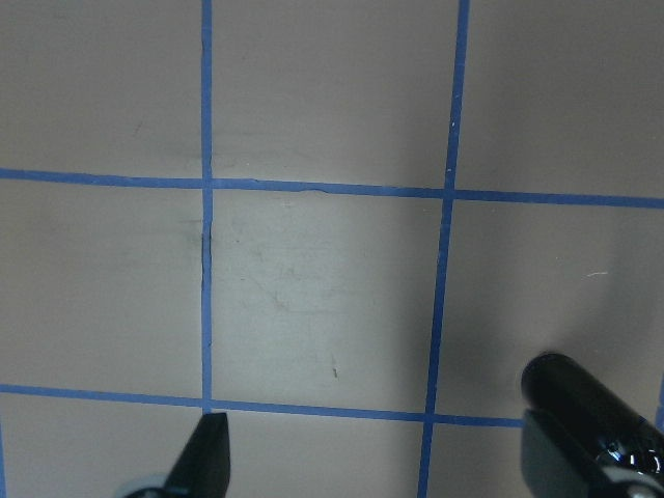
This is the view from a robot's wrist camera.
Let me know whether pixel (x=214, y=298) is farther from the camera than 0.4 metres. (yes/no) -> yes
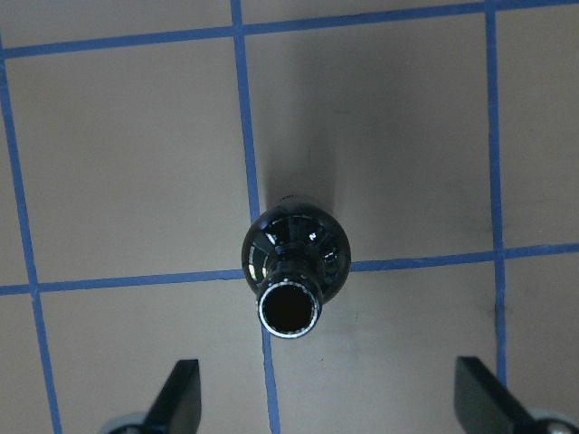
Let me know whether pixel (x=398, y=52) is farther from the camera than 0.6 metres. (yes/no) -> no
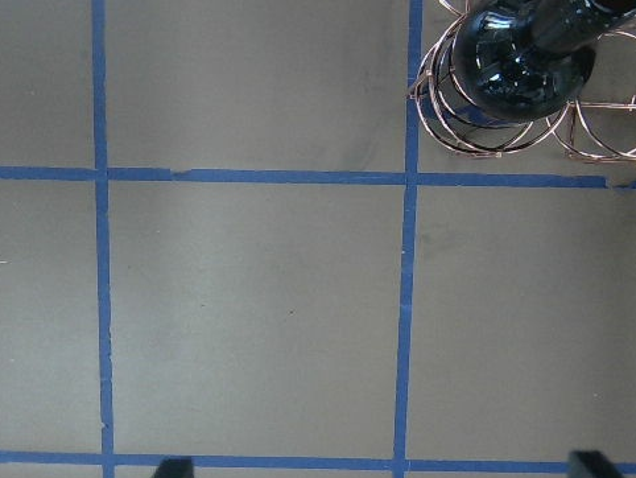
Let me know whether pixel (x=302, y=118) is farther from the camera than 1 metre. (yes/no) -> no
